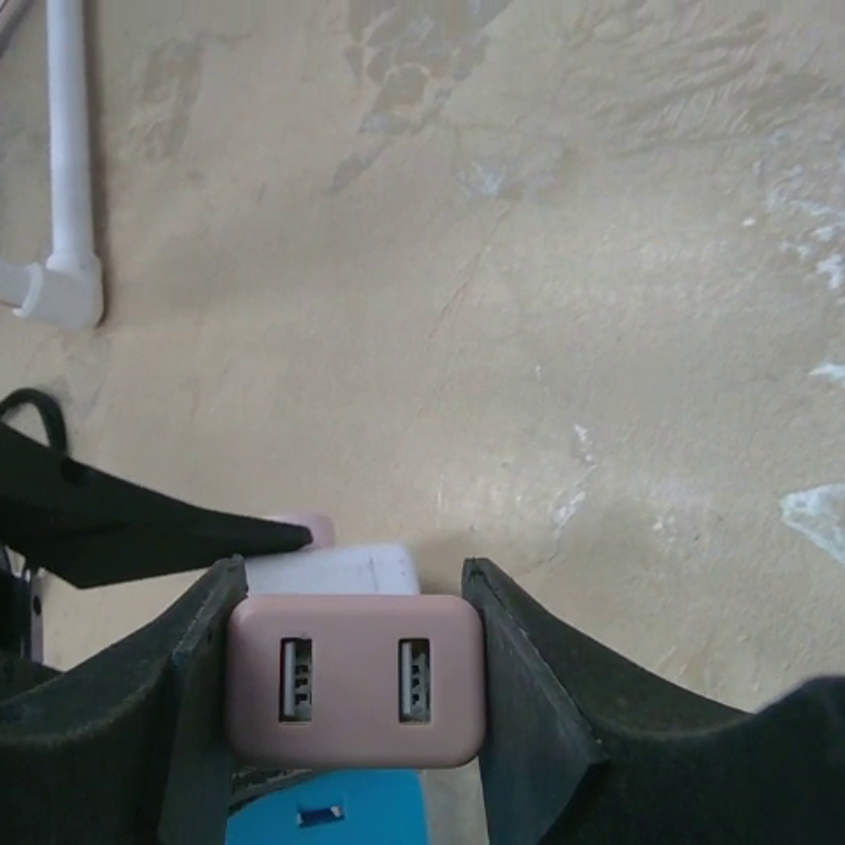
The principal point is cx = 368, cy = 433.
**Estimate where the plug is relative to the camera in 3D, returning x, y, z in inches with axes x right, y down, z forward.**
(-0.1, 1.4, 4.3)

